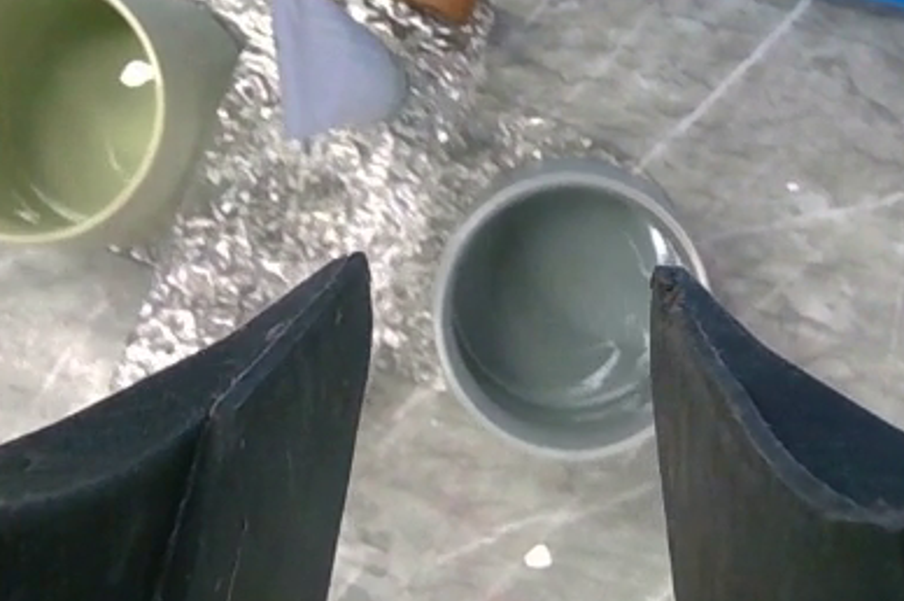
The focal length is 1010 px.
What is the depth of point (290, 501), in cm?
10.4
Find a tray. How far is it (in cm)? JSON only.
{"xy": [238, 234], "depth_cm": 34.3}
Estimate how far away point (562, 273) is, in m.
0.403
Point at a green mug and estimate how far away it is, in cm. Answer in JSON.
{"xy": [33, 96], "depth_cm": 39.1}
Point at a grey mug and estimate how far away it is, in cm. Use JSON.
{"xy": [565, 313], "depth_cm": 40.5}
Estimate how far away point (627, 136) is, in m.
0.411
